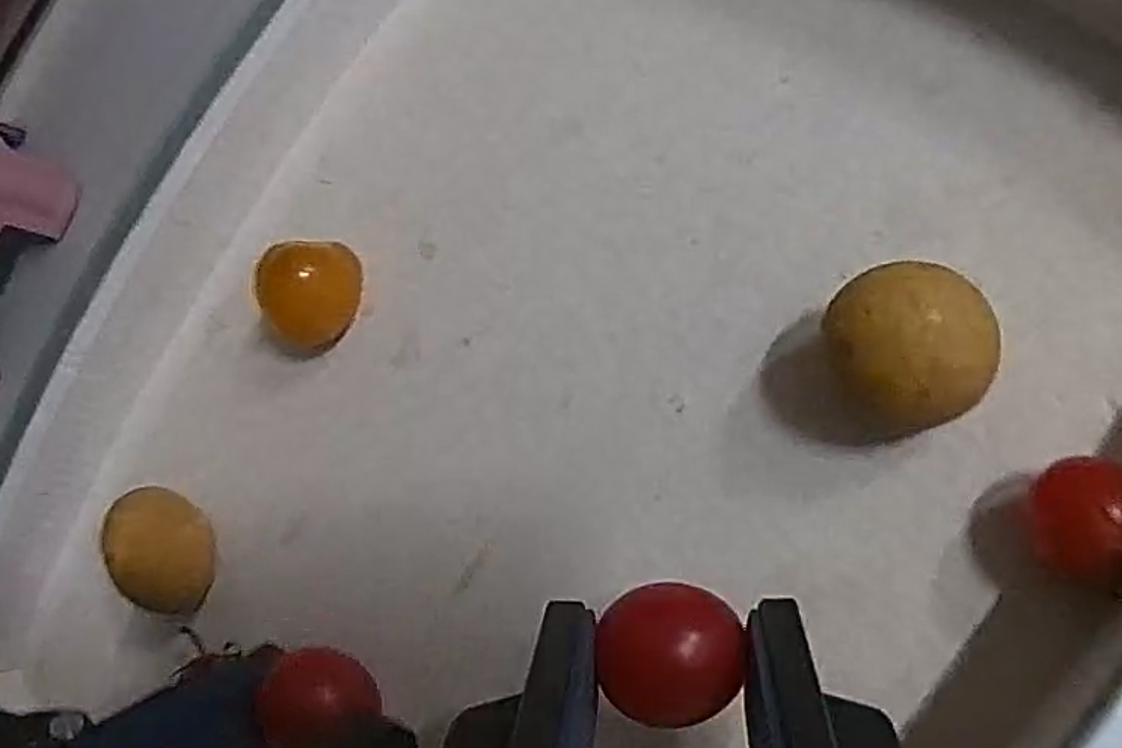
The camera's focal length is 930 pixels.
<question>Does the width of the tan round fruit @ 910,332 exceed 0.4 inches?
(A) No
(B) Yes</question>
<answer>(B) Yes</answer>
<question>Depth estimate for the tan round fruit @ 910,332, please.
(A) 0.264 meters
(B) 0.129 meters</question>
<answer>(B) 0.129 meters</answer>
